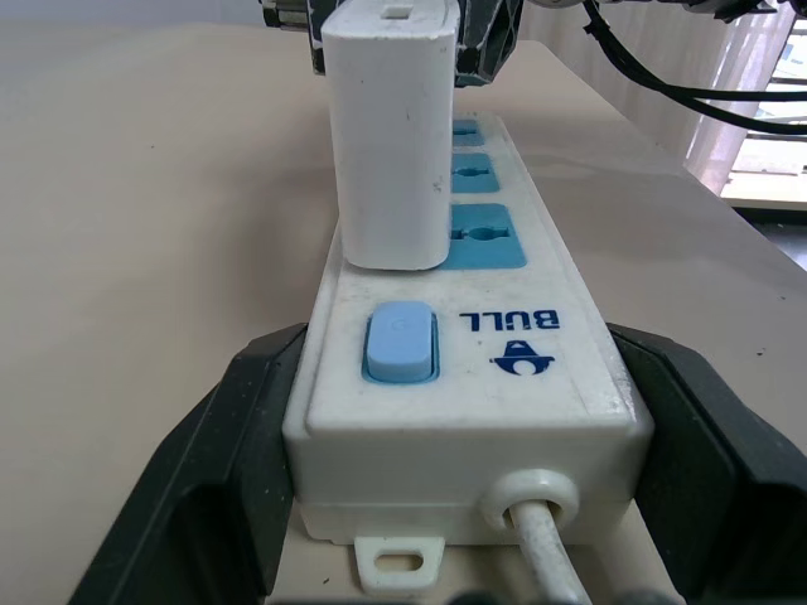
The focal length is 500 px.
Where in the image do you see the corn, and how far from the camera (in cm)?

I don't see any corn in this image.

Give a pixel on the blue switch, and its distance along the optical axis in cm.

<399, 342>, 8.4 cm

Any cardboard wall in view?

No

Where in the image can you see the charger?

<391, 138>

